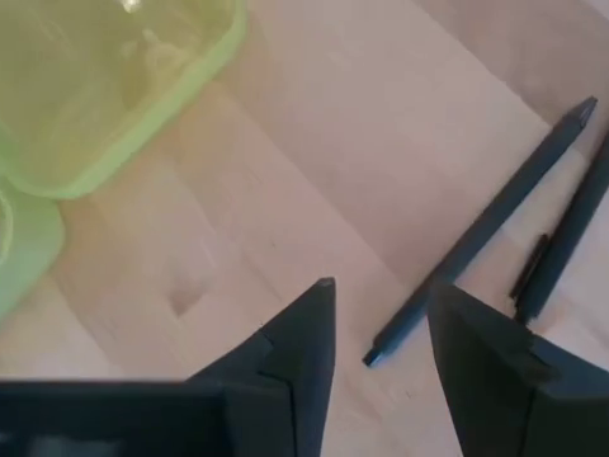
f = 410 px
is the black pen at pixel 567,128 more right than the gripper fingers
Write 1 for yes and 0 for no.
1

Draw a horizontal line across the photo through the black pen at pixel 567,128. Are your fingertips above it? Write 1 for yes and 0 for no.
0

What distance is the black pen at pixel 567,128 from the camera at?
7 in

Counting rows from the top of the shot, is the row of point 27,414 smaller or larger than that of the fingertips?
larger

